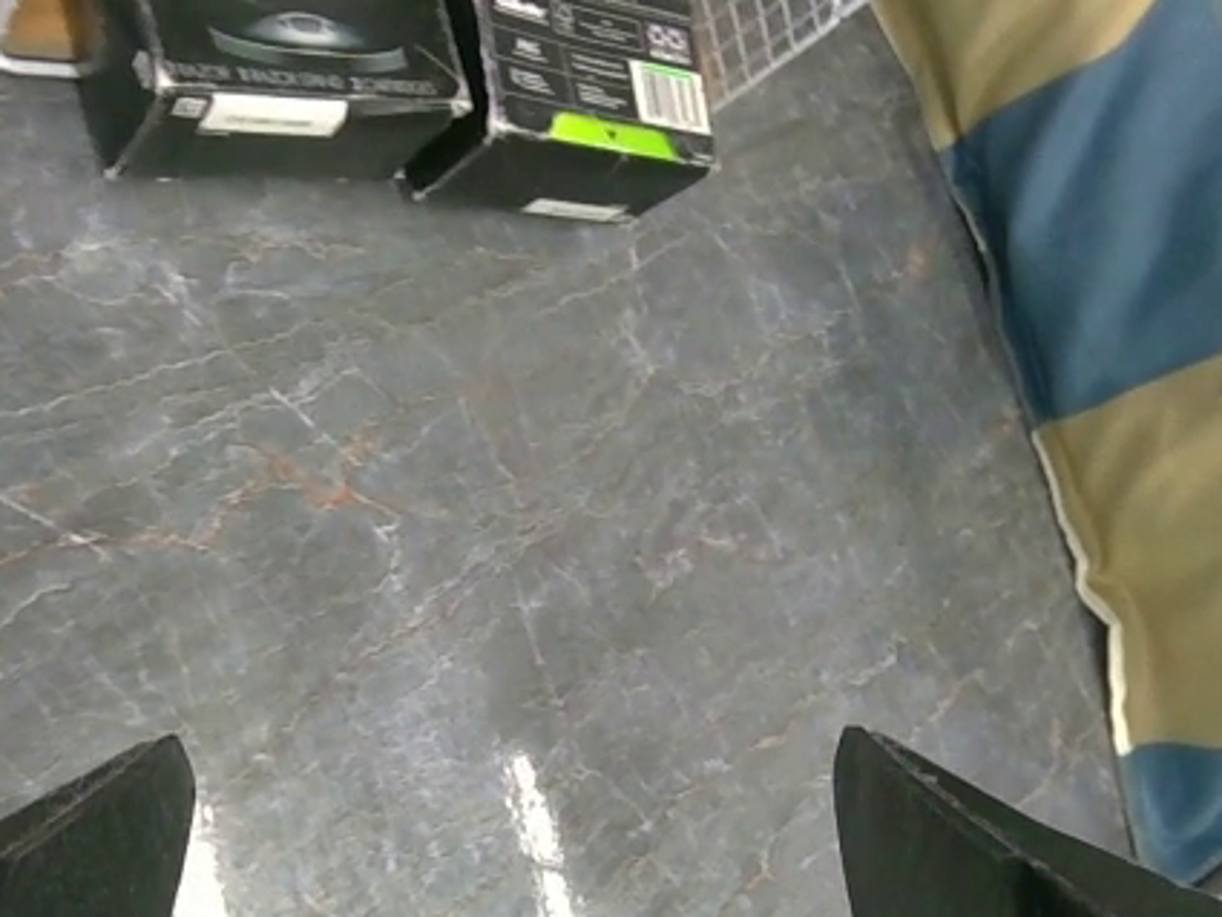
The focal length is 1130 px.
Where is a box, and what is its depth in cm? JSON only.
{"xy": [240, 47], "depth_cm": 29.7}
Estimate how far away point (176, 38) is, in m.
0.287
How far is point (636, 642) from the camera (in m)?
0.437
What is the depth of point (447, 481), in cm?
39.6
